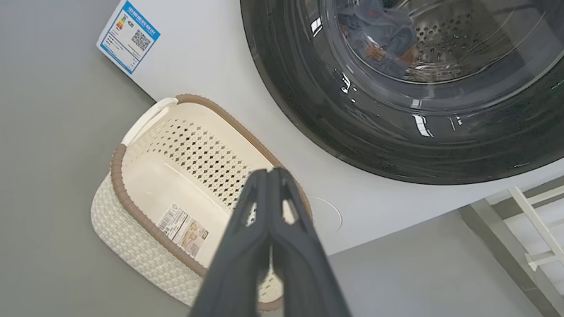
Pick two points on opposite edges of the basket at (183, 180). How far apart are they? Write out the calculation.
Physical size ≈ 23.7 cm
Edge pixels: (129, 264), (227, 113)
Apparent size = √((227 - 129)² + (264 - 113)²) = 180 px
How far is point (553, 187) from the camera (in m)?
1.37
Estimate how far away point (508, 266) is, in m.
1.48
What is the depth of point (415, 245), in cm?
103.1
